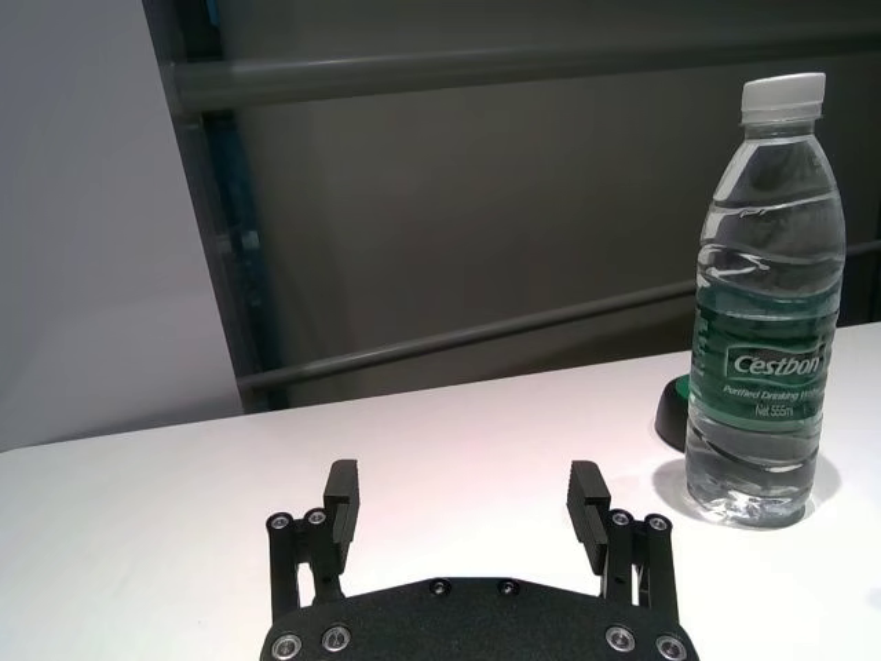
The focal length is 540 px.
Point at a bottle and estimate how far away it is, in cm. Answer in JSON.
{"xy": [772, 237], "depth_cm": 24.5}
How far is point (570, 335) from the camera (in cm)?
101.5
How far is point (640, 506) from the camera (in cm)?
31.7
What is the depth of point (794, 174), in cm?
23.9
